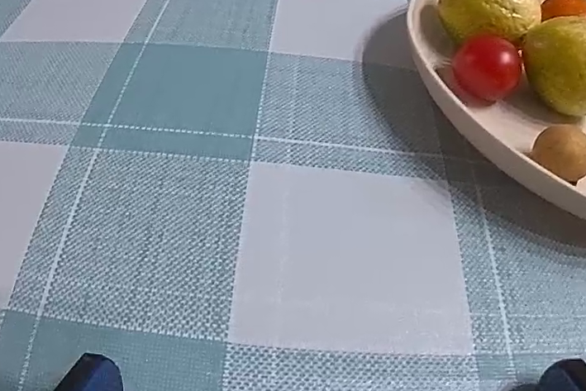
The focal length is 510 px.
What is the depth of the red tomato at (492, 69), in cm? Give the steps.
True size ≈ 3.4 cm
Opposite edges: (460, 47), (516, 85)
Size in pixels = sqrt((516 - 460)^2 + (85 - 47)^2) = 68 px
Distance = focal length * true size / size in pixels = 510 * 3.4 / 68 = 25.5 cm
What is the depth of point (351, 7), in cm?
30.9
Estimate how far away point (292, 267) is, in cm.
18.5
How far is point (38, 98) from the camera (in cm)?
22.0
